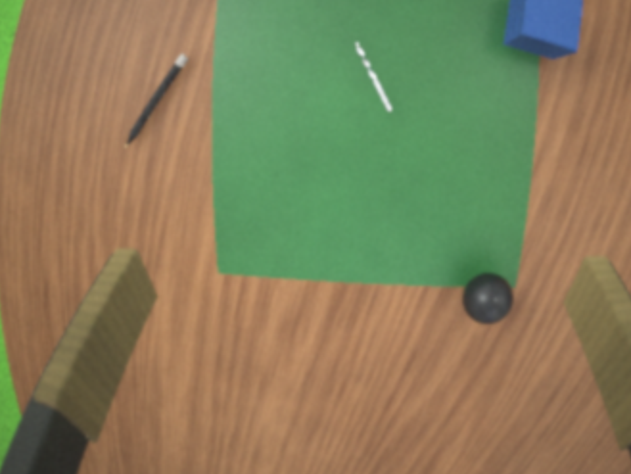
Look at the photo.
Please tell me whether the cube at (543, 20) or the ball at (488, 298) is farther from the camera.
A. the cube B. the ball
B
What depth would a depth sensor at the camera report for the pen at (156, 96)?
A. 0.514 m B. 0.303 m
B
which one is more distant the spot at (367, 89) or the spot at (25, 321)
A. the spot at (25, 321) B. the spot at (367, 89)
A
Estimate how far from the lens the spot at (511, 169) is.
A. 0.060 m B. 0.615 m C. 0.131 m D. 0.284 m
D
how far away is the ball at (488, 298) from the cube at (543, 20)
A. 0.097 m B. 0.208 m
B
Tell me the distance from the viewpoint to the spot at (453, 37).
A. 0.575 m B. 0.262 m C. 0.119 m
B
